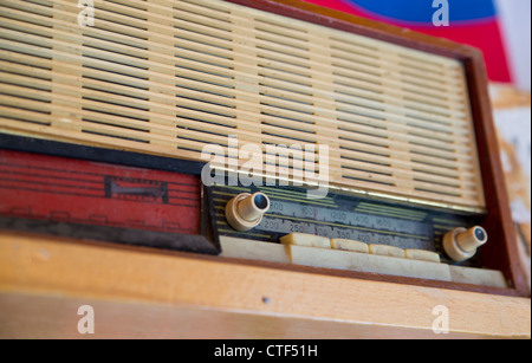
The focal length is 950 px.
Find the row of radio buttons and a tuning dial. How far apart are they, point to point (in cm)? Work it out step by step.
Row of radio buttons: at (357, 247), depth ≈ 74.6 cm
Tuning dial: at (464, 242), depth ≈ 79.2 cm
Difference across the image ≈ 9.4 cm
Depth difference = 79.2 - 74.6 = 4.6 cm
Distance = sqrt(difference across the image^2 + depth difference^2) = sqrt(9.4^2 + 4.6^2) = 10.5 cm
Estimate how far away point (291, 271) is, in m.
0.690
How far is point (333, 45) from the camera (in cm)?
82.8
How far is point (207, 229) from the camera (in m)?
0.703
